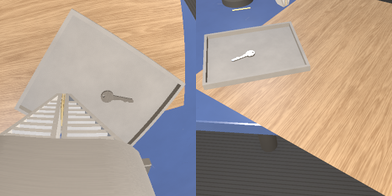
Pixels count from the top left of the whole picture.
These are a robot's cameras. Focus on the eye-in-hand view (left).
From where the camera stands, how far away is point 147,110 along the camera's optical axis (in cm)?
31.0

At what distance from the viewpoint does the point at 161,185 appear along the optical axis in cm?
43.6

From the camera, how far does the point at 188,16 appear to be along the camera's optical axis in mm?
245

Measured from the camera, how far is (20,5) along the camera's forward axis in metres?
0.214

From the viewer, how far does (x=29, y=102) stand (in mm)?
283

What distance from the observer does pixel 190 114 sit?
1.089 ft

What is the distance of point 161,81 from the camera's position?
28.7 centimetres

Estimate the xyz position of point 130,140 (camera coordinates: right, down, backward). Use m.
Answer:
(0.058, 0.077, -0.338)

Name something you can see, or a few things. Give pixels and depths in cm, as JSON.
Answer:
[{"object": "tray", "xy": [98, 71], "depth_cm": 26.8}, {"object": "key", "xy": [112, 97], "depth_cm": 28.6}]

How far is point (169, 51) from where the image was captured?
268mm
